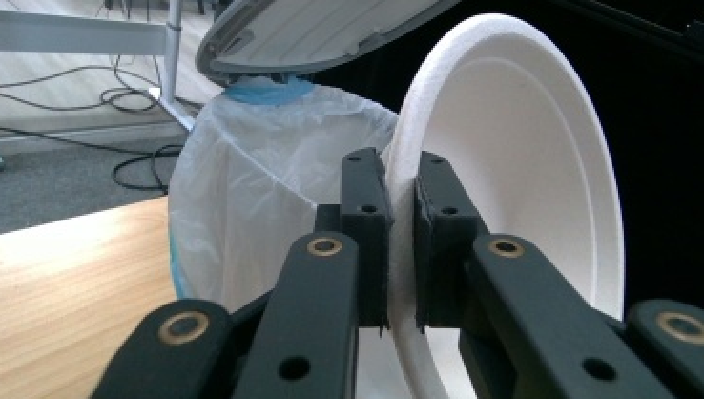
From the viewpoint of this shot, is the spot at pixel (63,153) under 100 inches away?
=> yes
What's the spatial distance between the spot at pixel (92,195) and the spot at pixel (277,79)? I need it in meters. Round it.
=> about 1.38 meters
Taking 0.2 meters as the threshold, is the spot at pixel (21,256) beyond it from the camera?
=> yes
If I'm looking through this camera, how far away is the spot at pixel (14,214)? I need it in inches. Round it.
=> about 50 inches
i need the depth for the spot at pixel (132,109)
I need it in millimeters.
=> about 1959 millimeters
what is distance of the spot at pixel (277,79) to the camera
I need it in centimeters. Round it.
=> about 34 centimeters
